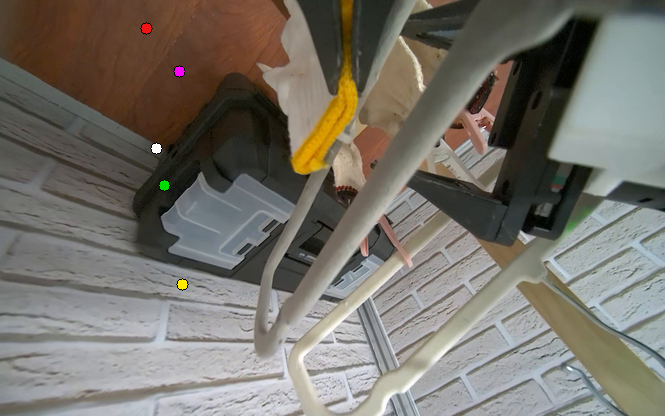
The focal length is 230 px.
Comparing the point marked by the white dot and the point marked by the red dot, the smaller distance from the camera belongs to the point marked by the red dot.
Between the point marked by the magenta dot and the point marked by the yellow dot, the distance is 0.254 metres.
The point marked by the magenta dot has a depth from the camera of 0.304 metres.
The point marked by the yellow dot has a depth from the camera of 0.280 metres.
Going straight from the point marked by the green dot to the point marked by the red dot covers 0.170 metres.
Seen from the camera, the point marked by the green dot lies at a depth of 0.268 metres.
